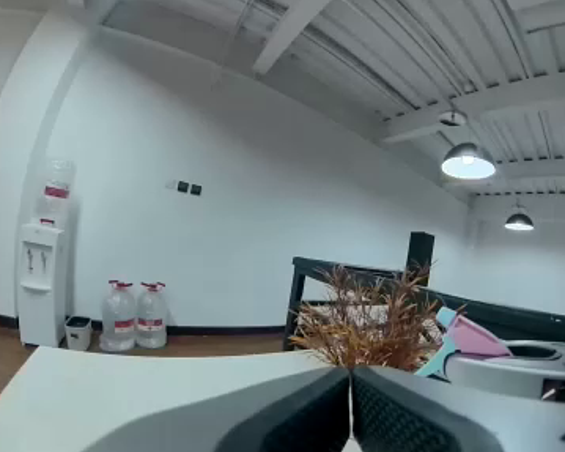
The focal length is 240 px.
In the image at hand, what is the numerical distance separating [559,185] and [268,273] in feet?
18.02

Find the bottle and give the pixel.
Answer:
[472,337]

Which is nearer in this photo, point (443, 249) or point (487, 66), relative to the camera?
point (487, 66)

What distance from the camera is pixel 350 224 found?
3.12 meters

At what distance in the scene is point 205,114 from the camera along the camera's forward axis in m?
2.36

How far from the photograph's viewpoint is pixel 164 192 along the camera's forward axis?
7.403ft

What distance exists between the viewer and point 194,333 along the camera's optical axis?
7.721 ft

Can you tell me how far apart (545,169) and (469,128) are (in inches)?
67.46

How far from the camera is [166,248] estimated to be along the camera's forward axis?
227.7 cm

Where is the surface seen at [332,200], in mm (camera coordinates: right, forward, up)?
(633, 3010, 331)

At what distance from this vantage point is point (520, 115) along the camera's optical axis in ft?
6.58

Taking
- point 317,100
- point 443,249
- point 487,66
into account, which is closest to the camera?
point 487,66

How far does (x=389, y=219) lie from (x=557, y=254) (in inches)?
134.72

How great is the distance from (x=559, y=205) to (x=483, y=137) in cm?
232.8

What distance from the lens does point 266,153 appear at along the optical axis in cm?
264.6

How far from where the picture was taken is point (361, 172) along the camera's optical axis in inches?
125.67

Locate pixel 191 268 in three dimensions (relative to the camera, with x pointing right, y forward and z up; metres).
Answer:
(-0.906, 2.372, -0.401)
